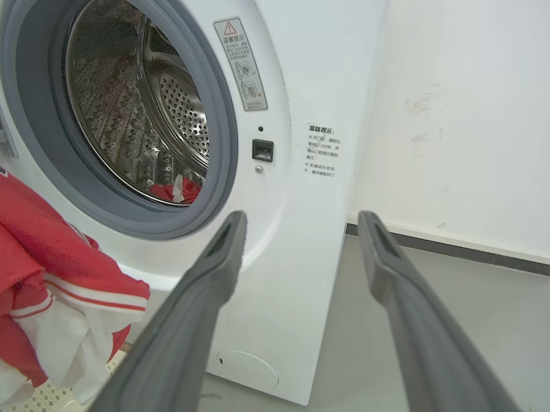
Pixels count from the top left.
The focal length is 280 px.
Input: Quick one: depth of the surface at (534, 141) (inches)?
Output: Roughly 26.3 inches.
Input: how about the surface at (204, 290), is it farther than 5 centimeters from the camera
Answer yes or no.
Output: Yes.
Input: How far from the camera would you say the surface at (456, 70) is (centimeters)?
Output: Roughly 66.8 centimeters.
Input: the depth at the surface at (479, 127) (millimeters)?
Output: Roughly 705 millimeters.
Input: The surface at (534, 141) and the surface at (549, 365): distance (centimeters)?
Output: Roughly 55.1 centimeters.
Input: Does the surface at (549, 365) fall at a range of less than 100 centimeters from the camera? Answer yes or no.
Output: Yes.
